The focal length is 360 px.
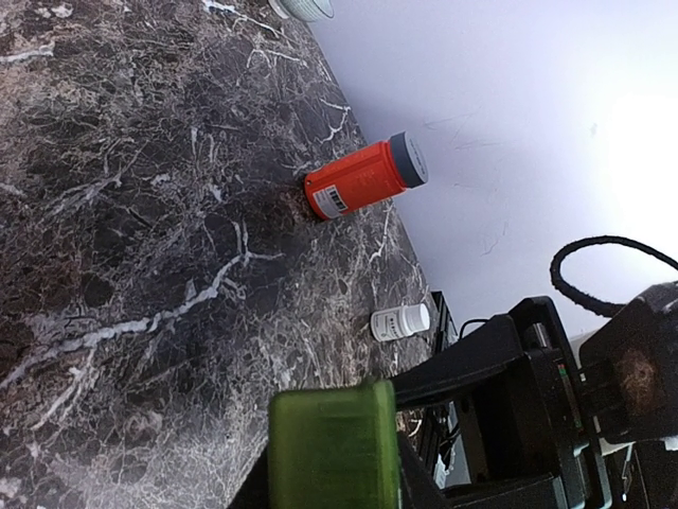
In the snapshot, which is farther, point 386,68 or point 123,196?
point 386,68

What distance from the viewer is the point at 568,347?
0.13 m

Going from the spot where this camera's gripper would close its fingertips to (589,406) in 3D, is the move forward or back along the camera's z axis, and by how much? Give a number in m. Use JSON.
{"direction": "forward", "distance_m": 0.019}

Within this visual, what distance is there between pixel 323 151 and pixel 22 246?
34.0cm

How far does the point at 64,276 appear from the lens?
13.1 cm

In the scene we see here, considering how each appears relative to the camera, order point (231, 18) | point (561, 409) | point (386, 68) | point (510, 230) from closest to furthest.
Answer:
point (561, 409) < point (231, 18) < point (386, 68) < point (510, 230)

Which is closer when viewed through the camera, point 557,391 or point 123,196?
point 557,391

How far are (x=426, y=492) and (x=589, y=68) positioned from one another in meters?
0.68

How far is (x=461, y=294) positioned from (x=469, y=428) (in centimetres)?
60.7

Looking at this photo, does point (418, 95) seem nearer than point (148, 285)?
No

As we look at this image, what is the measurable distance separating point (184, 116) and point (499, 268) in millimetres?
640

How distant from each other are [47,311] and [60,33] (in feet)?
0.52

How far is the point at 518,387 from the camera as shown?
0.412ft

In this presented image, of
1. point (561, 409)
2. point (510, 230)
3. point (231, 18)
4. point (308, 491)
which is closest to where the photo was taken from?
point (308, 491)

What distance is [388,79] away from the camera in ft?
1.90

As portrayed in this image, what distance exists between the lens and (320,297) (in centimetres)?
31.6

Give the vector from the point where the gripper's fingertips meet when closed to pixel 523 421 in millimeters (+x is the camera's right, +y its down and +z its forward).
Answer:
(75, 12, 28)

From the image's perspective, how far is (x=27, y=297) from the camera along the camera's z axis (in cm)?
11.3

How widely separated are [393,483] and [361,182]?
278 mm

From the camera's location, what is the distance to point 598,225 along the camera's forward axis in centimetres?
56.4

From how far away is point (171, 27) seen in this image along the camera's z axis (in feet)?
0.75

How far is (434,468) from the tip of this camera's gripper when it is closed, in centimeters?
45.9

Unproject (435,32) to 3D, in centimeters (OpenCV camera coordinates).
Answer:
(18.0, -37.8, 51.8)

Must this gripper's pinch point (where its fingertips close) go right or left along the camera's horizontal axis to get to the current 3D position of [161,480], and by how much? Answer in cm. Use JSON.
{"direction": "left", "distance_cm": 8.4}

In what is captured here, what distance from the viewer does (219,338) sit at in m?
0.20

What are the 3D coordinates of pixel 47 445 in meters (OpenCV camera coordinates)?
(-0.113, 0.076, 0.101)

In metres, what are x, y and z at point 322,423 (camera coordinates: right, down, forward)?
(-0.001, 0.032, 0.065)
